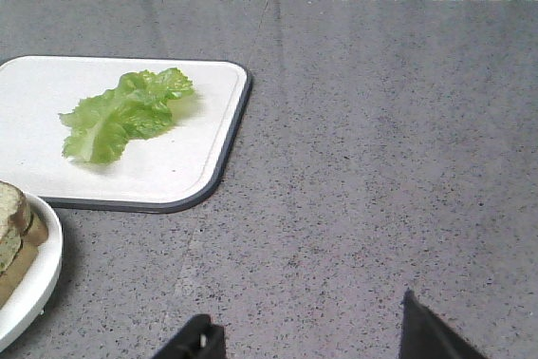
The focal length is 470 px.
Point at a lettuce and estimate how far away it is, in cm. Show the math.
Pixel: (123, 114)
Opposite edges: (62, 151), (188, 78)
Apparent size = sqrt((188 - 62)^2 + (151 - 78)^2) = 146 px
Physical size ≈ 14.4 cm
Depth = focal length * physical size / apparent size = 470 * 14.4 / 146 = 46.4 cm
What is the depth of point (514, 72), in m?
0.53
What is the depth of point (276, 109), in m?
0.50
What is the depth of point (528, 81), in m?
0.52
